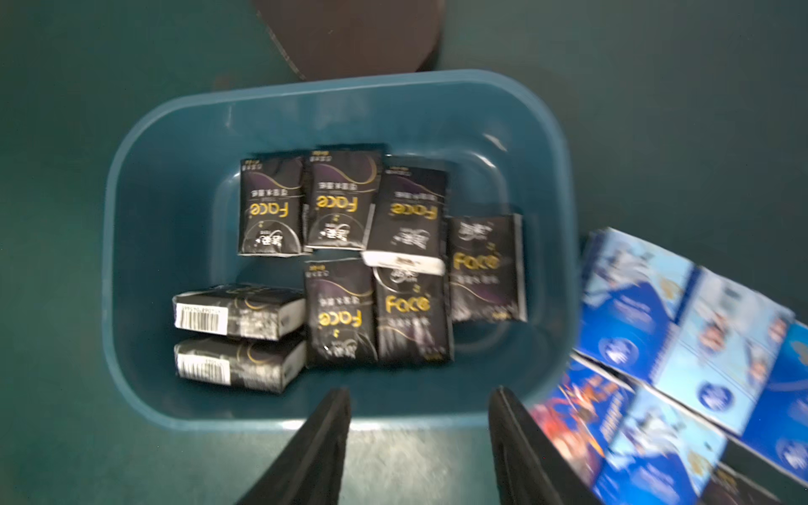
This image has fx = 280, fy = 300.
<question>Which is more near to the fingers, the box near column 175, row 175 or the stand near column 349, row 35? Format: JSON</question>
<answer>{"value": "box"}</answer>
